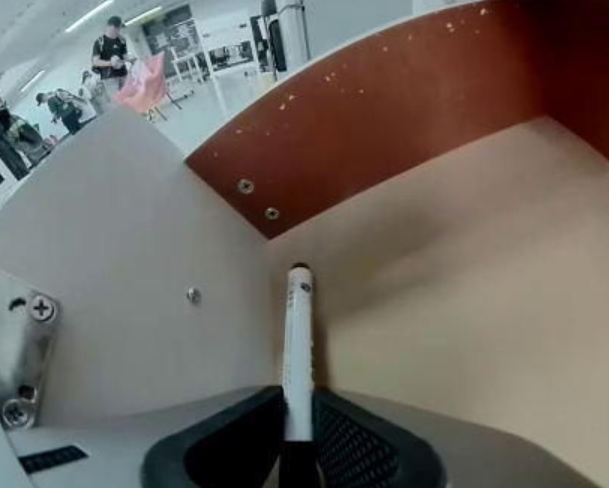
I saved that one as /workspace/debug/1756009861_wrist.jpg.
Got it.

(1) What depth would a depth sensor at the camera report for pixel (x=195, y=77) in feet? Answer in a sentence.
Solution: The range from the camera to pixel (x=195, y=77) is 13.0 ft.
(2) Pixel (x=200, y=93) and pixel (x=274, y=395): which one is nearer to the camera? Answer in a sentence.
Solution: Of pixel (x=200, y=93) and pixel (x=274, y=395), the lower depth value goes to pixel (x=274, y=395).
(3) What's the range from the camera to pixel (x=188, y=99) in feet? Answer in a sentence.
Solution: The image puts pixel (x=188, y=99) at a depth of 9.8 ft.
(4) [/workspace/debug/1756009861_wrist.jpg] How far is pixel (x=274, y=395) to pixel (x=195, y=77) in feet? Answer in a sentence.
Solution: The distance separating pixel (x=274, y=395) and pixel (x=195, y=77) is roughly 18.6 ft.
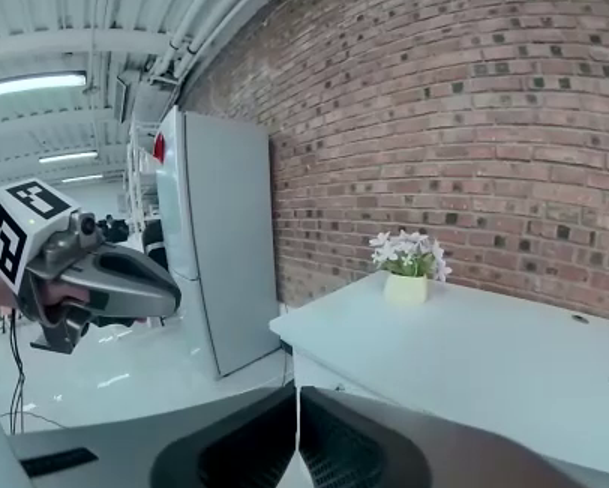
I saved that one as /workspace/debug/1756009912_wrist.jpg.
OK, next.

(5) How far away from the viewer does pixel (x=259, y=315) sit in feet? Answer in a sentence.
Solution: The distance from the camera to pixel (x=259, y=315) is 4.6 ft.
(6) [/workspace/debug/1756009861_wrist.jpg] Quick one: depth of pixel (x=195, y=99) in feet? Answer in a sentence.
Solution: Pixel (x=195, y=99) lies at roughly 9.3 ft from the camera.
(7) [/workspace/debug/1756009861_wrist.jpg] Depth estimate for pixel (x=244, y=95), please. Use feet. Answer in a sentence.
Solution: Looking through the camera, pixel (x=244, y=95) is about 8.1 ft away.
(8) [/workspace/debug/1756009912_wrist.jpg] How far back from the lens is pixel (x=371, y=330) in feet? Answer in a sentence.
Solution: The camera sees pixel (x=371, y=330) at a depth of 1.6 ft.
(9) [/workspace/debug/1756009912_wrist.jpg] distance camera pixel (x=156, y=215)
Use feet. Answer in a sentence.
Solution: Pixel (x=156, y=215) appears at a camera distance of 6.7 ft.
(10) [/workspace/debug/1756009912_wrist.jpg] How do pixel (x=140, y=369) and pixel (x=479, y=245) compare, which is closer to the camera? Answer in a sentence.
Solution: In the depth comparison of pixel (x=140, y=369) and pixel (x=479, y=245), the closer one is pixel (x=479, y=245).
